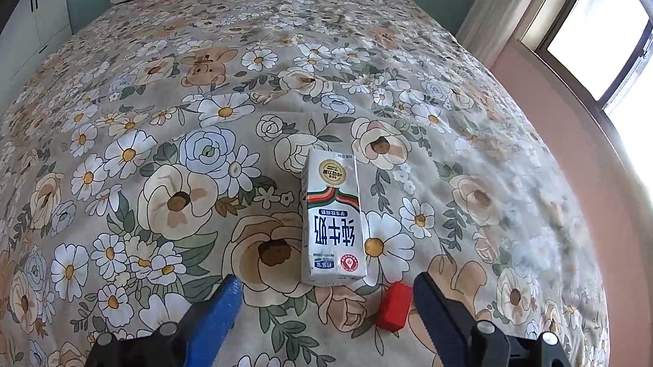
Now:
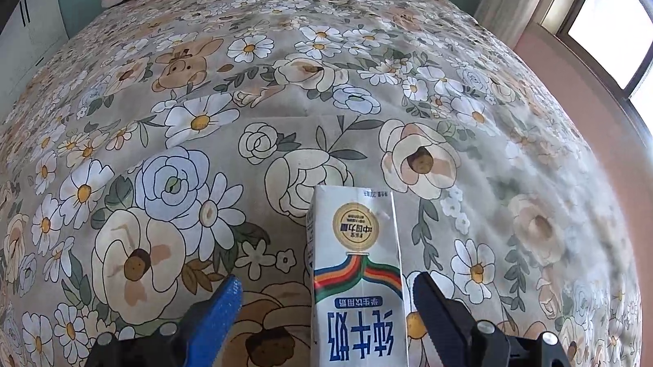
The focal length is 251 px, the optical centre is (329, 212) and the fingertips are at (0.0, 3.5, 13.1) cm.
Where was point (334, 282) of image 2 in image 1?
[318, 200]
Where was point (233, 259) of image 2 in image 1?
[252, 196]
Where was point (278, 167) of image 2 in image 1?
[283, 143]
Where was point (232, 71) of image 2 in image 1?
[246, 76]
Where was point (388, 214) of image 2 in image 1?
[352, 168]
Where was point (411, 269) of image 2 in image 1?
[369, 209]
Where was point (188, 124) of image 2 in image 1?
[216, 112]
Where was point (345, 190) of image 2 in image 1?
[326, 152]
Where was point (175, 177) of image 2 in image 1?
[210, 146]
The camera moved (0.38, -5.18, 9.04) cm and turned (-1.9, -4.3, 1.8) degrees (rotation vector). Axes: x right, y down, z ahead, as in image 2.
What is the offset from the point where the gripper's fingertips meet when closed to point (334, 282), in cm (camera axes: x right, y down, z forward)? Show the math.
Same point in image 1: (318, 200)
Lens distortion: small
Corrected for the turn = (318, 200) rotated by (1.9, 4.3, -1.8) degrees = (336, 192)
Parallax in y = 192 − 282 = -90 px
Pixels from centre = 192 − 212 = -20 px
Depth = (focal length × move down − pixels from centre × move ahead) / parallax = (251 × (-5.18) − (-20) × 9.04) / (-90) = (-1300.18 − (-180.8)) / (-90) = -1119.38 / (-90) = 12.4 cm
Right of the camera = (x − centre x) × depth / focal length = (334 − 329) × 12.4 / 251 = 0.2 cm
Down from the camera = (y − centre y) × depth / focal length = (282 − 212) × 12.4 / 251 = 3.5 cm
From the fingertips = (right, down, depth) − fingertips = (0.2, 3.5, 12.4) − (0.0, 3.5, 13.1) = (0.2, 0.0, -0.7) cm
If I closed now, would that point be between the fingertips? yes
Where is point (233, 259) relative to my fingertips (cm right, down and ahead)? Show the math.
Same point in image 1: (252, 196)
Lens distortion: small
Corrected for the turn = (252, 196) rotated by (1.9, 4.3, -1.8) degrees = (271, 190)
Parallax in y = 190 − 259 = -69 px
Pixels from centre = 190 − 212 = -22 px
Depth = (focal length × move down − pixels from centre × move ahead) / parallax = (251 × (-5.18) − (-22) × 9.04) / (-69) = (-1300.18 − (-198.88)) / (-69) = -1101.3 / (-69) = 16.0 cm
Right of the camera ≈ -6.5 cm
Down from the camera ≈ 3.2 cm
From the fingertips = (right, down, depth) − fingertips = (-6.5, 3.2, 16.0) − (0.0, 3.5, 13.1) = (-6.5, -0.3, 2.9) cm
If I closed now, would that point be between the fingertips? no
